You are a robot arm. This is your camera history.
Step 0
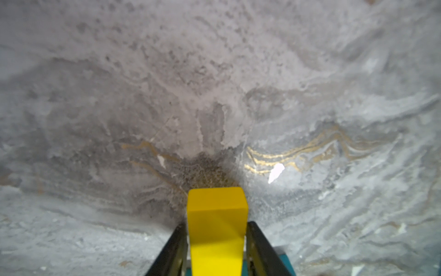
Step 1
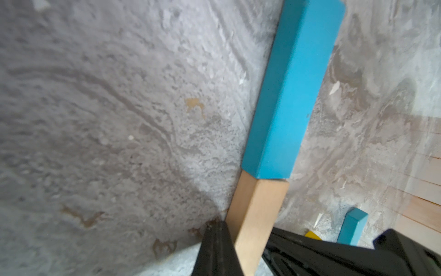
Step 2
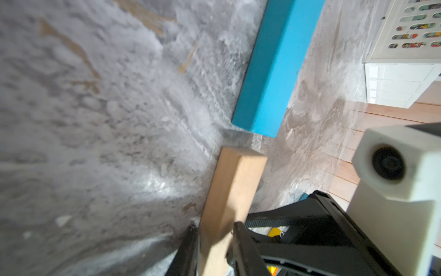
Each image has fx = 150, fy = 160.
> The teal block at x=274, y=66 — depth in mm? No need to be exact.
Around 72 mm.
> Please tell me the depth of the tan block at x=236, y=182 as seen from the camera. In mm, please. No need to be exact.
Around 82 mm.
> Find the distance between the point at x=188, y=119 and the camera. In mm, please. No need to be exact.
Around 66 mm.
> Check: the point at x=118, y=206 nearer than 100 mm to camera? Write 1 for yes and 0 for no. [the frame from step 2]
1
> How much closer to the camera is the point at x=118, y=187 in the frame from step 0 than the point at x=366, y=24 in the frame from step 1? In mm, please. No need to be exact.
32 mm.
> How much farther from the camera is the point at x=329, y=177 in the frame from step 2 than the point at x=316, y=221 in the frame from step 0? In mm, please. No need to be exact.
363 mm.
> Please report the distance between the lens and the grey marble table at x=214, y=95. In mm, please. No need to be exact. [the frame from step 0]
Around 68 mm.
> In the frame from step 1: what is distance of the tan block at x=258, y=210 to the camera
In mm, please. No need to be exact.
Around 88 mm.
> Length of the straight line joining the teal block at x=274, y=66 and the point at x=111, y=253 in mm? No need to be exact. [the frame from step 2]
Around 103 mm.
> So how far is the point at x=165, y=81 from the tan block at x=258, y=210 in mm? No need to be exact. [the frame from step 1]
Around 78 mm.
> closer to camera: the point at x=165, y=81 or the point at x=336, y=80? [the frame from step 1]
The point at x=165, y=81.
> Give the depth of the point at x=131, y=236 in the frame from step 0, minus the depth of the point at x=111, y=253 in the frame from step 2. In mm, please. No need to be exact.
33 mm.
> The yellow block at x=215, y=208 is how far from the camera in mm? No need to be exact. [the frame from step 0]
Around 72 mm.
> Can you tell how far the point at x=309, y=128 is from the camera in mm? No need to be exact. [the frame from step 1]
Around 116 mm.
